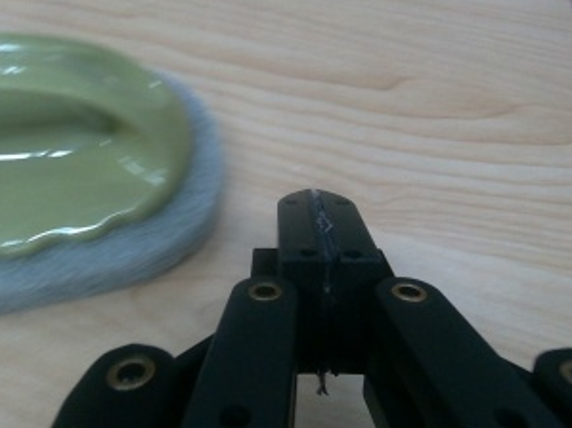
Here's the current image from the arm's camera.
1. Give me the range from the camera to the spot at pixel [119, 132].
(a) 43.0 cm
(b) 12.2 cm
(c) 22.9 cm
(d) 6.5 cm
(b) 12.2 cm
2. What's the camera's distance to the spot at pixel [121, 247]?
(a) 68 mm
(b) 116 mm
(b) 116 mm
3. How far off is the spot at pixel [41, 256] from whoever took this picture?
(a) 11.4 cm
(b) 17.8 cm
(a) 11.4 cm
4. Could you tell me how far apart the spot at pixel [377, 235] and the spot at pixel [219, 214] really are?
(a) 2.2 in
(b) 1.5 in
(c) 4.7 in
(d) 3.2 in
(a) 2.2 in
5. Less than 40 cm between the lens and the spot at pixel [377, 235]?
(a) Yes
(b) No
(a) Yes
